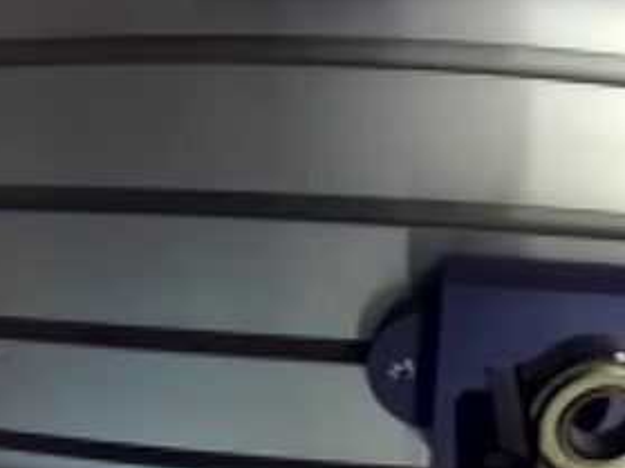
1. Along the viewing direction, how far away is the dark housing at x=471, y=321, in cm?
25.1 centimeters
2. Along the viewing direction, how far away is the spot at pixel x=420, y=126, in cm?
25.7 centimeters
3. Along the viewing direction, how far away is the spot at pixel x=234, y=242, in cm?
27.9 centimeters
